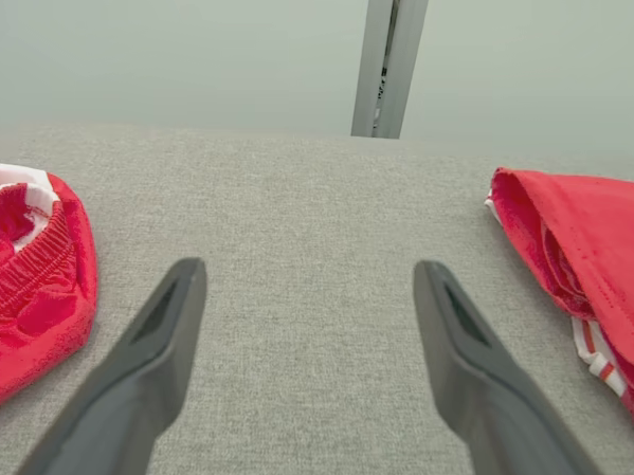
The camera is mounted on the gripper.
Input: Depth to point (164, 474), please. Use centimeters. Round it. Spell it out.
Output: nineteen centimetres
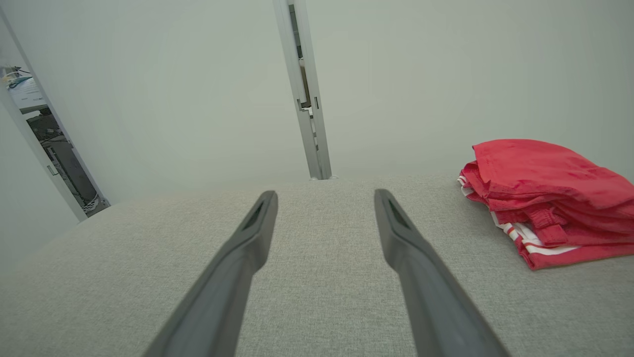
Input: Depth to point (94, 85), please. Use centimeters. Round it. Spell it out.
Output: eighty-four centimetres
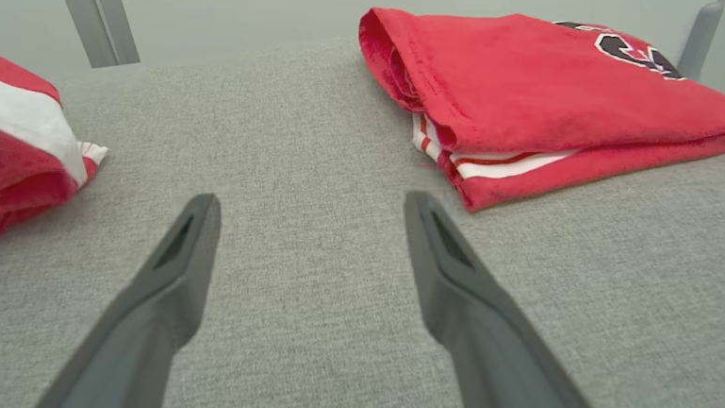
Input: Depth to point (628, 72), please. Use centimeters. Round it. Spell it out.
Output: thirty centimetres
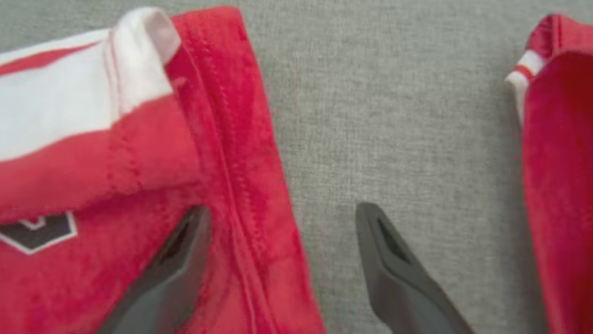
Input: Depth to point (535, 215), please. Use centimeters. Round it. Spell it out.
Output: eleven centimetres
